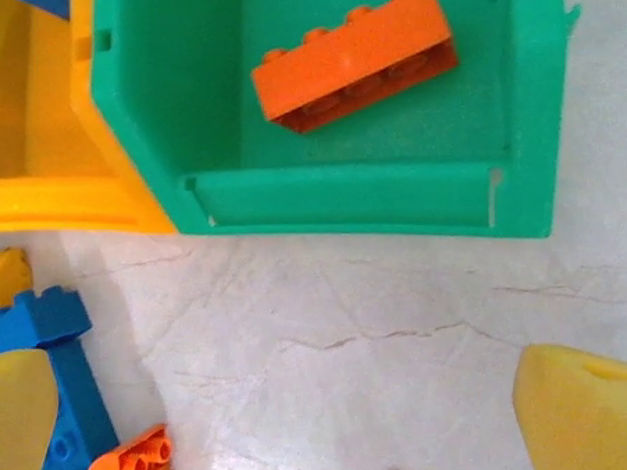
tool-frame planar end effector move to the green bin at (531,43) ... 0.05 metres to the right and 0.05 metres up
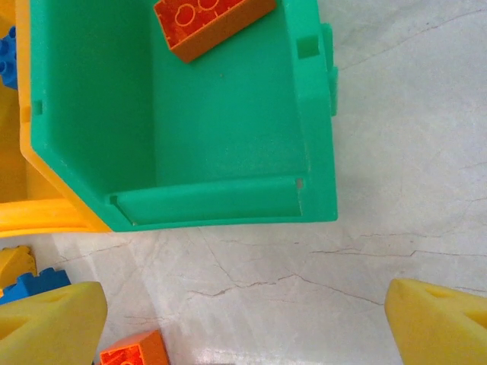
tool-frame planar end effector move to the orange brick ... 0.02 metres to the left and 0.08 metres up
